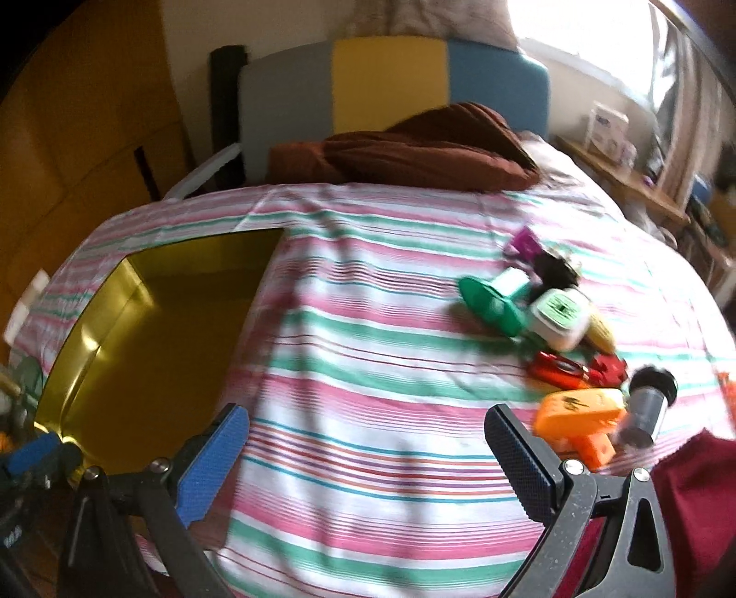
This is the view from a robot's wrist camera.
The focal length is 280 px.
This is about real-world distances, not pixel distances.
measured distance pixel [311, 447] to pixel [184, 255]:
268 millimetres.
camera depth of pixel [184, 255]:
283 millimetres.
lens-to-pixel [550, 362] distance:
191 millimetres.
